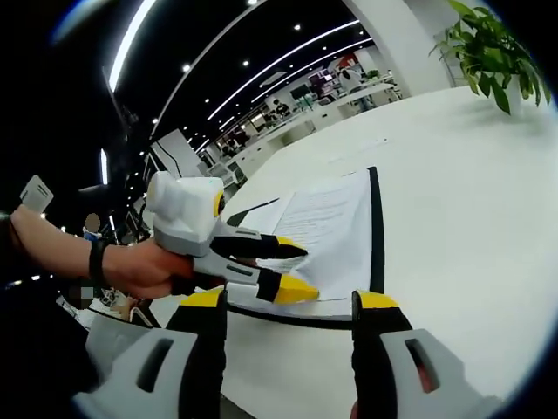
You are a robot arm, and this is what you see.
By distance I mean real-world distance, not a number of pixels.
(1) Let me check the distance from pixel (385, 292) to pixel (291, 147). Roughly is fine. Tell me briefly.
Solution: About 100 centimeters.
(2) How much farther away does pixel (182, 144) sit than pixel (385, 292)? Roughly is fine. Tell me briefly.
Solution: By about 404 centimeters.
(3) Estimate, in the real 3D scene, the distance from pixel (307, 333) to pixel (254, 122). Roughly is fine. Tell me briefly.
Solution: I'd say 594 centimeters.
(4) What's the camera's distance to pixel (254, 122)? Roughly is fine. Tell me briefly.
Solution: It's roughly 521 centimeters from the lens.
